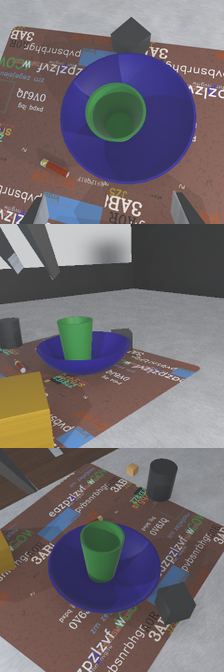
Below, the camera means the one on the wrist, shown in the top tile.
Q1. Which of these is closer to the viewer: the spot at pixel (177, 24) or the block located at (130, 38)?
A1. block located at (130, 38)

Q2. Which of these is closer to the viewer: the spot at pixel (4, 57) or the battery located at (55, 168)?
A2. battery located at (55, 168)

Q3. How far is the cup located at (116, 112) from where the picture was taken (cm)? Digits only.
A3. 30.6

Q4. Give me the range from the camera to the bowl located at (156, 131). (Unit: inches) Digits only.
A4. 11.9

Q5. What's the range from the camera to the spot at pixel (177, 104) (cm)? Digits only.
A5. 28.8

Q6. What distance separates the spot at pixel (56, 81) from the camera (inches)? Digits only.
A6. 13.5

